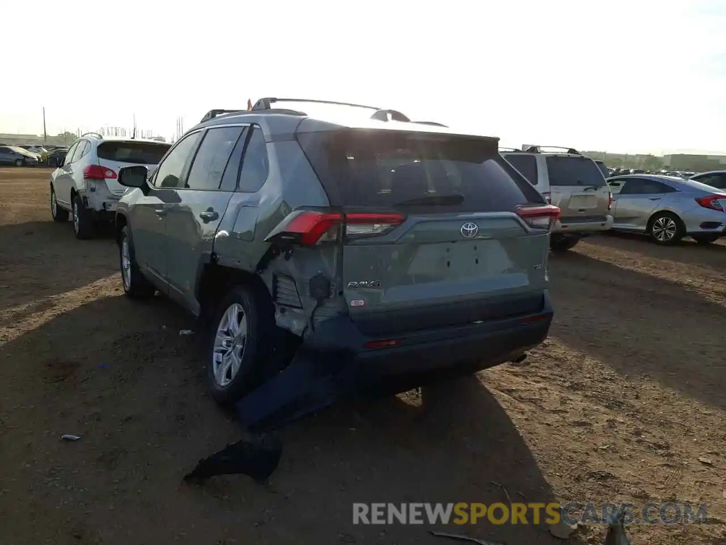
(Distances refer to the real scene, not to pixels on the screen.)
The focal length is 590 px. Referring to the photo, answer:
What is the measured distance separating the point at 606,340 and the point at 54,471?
15.4 ft

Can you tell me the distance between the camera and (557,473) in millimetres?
3314

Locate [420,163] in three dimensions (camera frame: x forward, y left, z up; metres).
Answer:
(3.38, -0.33, 0.63)

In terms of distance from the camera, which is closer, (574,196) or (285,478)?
(285,478)

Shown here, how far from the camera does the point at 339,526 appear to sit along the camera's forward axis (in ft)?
9.27

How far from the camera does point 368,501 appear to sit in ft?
9.90

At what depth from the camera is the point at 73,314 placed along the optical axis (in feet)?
19.0

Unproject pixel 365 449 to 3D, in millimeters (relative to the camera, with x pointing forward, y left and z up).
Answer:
(3490, -15, -1055)

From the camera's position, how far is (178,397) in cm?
406

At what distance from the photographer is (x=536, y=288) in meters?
3.59

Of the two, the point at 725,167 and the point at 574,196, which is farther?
the point at 725,167

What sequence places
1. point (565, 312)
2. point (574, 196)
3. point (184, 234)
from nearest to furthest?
point (184, 234), point (565, 312), point (574, 196)

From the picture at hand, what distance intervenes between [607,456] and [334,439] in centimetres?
164

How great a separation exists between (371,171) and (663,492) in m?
2.35

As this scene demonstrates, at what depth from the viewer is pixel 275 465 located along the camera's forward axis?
3184 millimetres

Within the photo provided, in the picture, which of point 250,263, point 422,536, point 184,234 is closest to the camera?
point 422,536

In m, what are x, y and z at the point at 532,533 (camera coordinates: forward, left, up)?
(2.83, -0.82, -1.26)

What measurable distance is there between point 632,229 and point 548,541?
1161 cm

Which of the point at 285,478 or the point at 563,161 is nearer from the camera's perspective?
the point at 285,478

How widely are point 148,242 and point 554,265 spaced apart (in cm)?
650

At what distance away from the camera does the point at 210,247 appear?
3.98 m

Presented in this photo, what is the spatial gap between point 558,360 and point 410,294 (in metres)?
2.51

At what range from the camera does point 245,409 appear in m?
3.35
